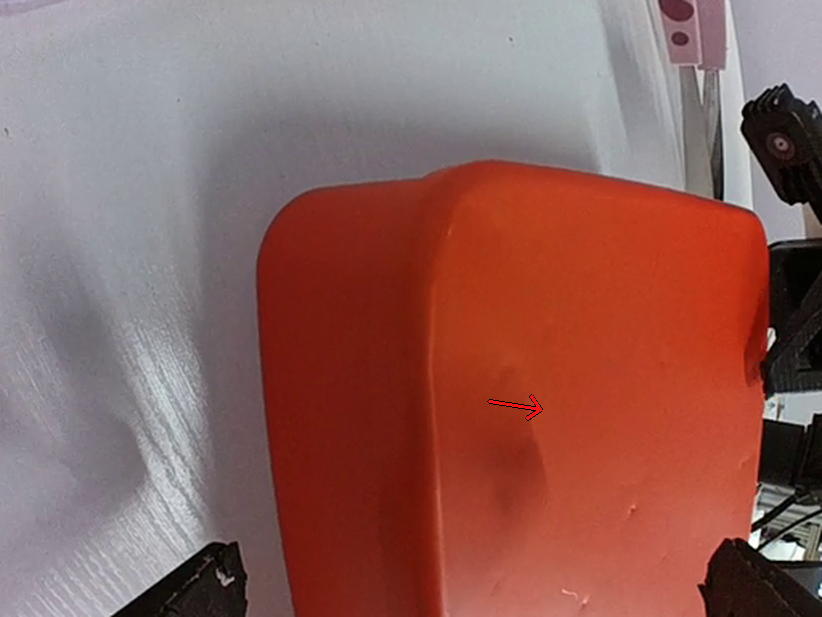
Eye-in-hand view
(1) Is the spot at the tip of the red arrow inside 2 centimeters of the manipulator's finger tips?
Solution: No
